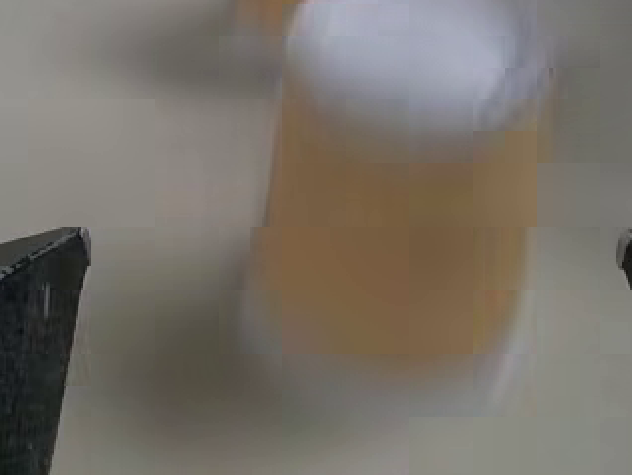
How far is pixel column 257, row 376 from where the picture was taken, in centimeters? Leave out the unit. 18.6
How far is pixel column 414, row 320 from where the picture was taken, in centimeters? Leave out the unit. 16.4
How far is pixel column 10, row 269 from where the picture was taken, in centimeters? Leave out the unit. 7.6
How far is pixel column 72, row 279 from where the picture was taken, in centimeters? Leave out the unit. 9.4
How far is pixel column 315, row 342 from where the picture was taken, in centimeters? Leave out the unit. 17.5
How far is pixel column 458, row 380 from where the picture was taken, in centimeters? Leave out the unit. 18.3
